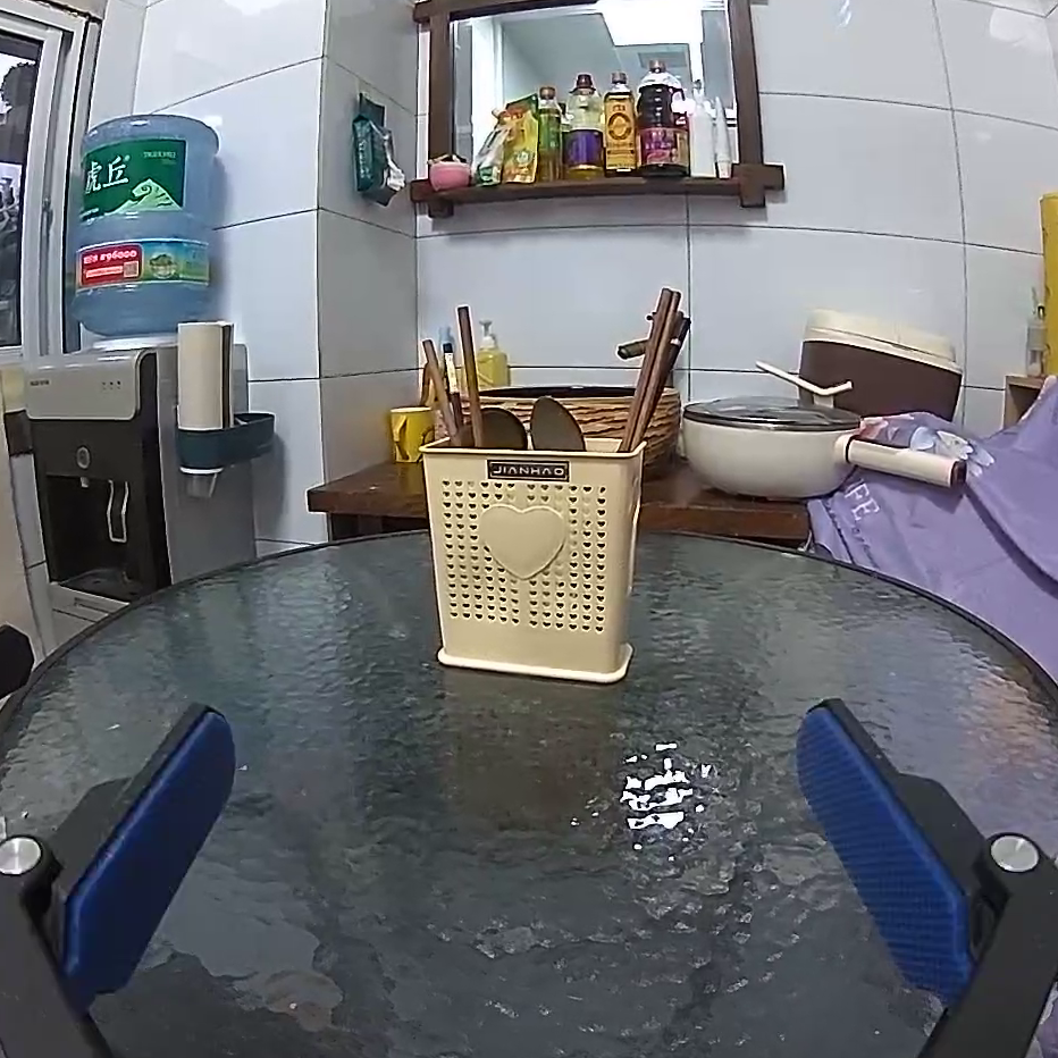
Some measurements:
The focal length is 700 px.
<question>Is the cream utensil holder's width bigger than 10 cm? Yes or no?</question>
<answer>yes</answer>
